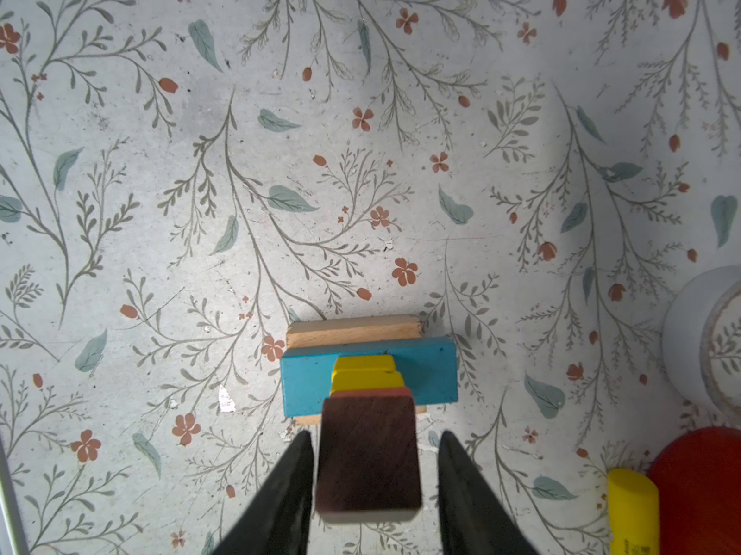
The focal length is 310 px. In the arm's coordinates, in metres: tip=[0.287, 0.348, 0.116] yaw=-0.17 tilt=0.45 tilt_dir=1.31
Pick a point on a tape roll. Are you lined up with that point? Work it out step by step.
Tape roll: at (731, 355)
Where the gripper would land: (373, 448)
Offset right in the image ≈ 0.245 m
Offset up in the image ≈ -0.006 m, after correcting for the viewing angle (in raw pixels, the point is above the landing spot)
Image right, in the arm's axes = (cos(yaw), sin(yaw)) = (cos(-0.17), sin(-0.17)) = (0.986, -0.169)
Image up, in the arm's axes = (-sin(yaw), cos(yaw)) = (0.169, 0.986)
Move = offset right × image right + offset up × image up = 0.245 × (0.986, -0.169) + (-0.006) × (0.169, 0.986) = (0.241, -0.047) m
Goal = tip + move = (0.287, 0.348) + (0.241, -0.047) = (0.528, 0.301) m
Length of the move = √(0.241² + (-0.047)²) = 0.246 m
Lined up (within 0.02 m)? 0.246 ≥ 0.02, so no
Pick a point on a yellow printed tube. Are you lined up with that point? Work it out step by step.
Yellow printed tube: at (635, 525)
Where the gripper would land: (373, 448)
Offset right in the image ≈ 0.161 m
Offset up in the image ≈ -0.095 m
Image right, in the arm's axes = (cos(yaw), sin(yaw)) = (cos(-0.17), sin(-0.17)) = (0.986, -0.169)
Image up, in the arm's axes = (-sin(yaw), cos(yaw)) = (0.169, 0.986)
Move = offset right × image right + offset up × image up = 0.161 × (0.986, -0.169) + (-0.095) × (0.169, 0.986) = (0.143, -0.121) m
Goal = tip + move = (0.287, 0.348) + (0.143, -0.121) = (0.430, 0.227) m
Length of the move = √(0.143² + (-0.121)²) = 0.187 m
Lined up (within 0.02 m)? 0.187 ≥ 0.02, so no
